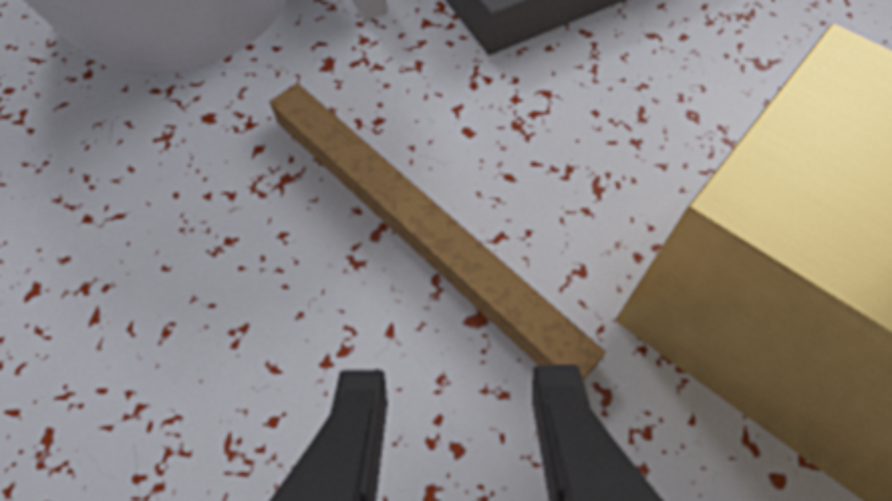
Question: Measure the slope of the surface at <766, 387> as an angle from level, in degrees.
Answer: 90 degrees

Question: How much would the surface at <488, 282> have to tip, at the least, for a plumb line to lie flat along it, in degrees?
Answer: 89 degrees

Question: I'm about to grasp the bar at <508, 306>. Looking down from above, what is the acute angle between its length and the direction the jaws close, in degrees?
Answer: 47 degrees

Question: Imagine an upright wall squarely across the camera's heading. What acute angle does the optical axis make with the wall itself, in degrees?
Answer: 28 degrees

